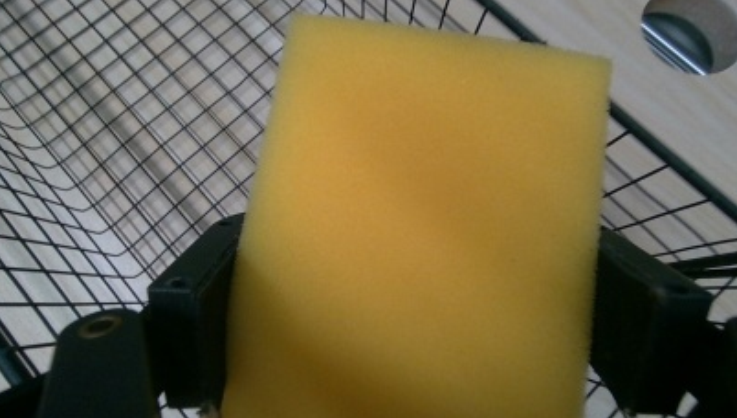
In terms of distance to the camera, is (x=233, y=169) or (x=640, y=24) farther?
(x=640, y=24)

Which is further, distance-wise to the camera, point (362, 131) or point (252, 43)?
point (252, 43)

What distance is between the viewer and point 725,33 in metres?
0.214

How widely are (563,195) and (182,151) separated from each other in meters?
0.164

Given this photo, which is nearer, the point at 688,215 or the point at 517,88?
the point at 517,88

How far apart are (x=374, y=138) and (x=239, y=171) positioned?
122 millimetres

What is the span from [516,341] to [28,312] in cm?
19.4

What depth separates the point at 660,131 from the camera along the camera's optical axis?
0.623 feet

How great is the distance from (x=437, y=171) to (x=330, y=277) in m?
0.027

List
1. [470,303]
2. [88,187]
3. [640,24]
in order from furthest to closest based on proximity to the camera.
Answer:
1. [640,24]
2. [88,187]
3. [470,303]

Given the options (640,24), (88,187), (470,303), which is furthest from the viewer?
(640,24)

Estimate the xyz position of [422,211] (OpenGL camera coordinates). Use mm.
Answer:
(10, 0, -73)

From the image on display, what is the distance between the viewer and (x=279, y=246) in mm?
73

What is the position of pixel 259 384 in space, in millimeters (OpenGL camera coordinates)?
(-20, -32, -72)

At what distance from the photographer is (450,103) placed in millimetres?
74

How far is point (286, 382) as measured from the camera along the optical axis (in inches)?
2.83

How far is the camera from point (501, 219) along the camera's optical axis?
0.073 m

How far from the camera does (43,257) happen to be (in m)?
0.170

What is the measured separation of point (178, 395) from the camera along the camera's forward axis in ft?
0.219

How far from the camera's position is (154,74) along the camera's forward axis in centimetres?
19.0

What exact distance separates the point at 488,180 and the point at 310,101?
36mm

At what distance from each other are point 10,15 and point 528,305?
268 millimetres

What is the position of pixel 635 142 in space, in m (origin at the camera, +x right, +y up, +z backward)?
(0.125, 0.031, -0.186)
